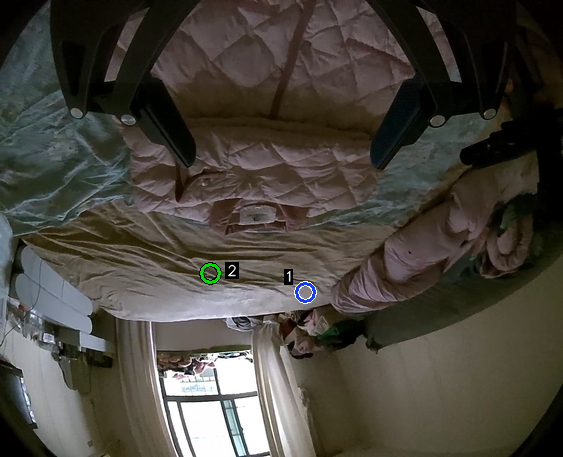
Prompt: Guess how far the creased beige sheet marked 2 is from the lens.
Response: About 29.8 inches.

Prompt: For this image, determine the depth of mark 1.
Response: About 51.2 inches.

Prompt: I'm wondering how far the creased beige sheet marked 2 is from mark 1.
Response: About 28.4 inches.

